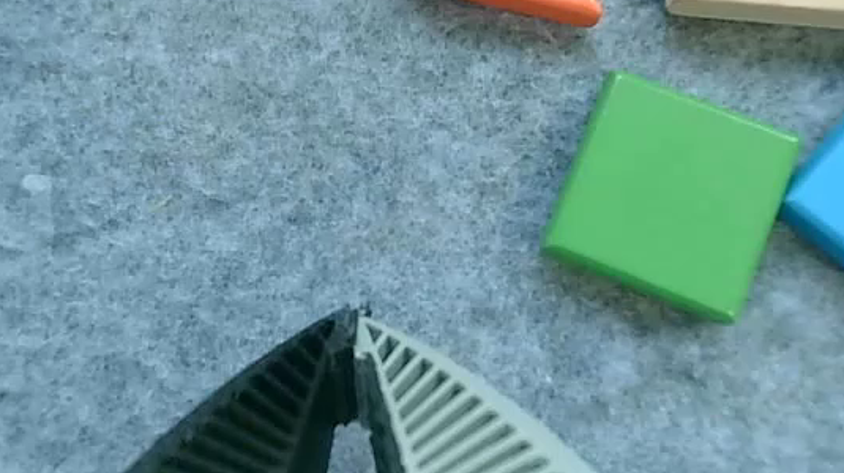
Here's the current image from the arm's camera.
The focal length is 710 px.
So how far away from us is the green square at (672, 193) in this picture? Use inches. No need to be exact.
Around 5in

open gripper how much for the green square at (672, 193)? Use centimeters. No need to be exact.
Around 3cm

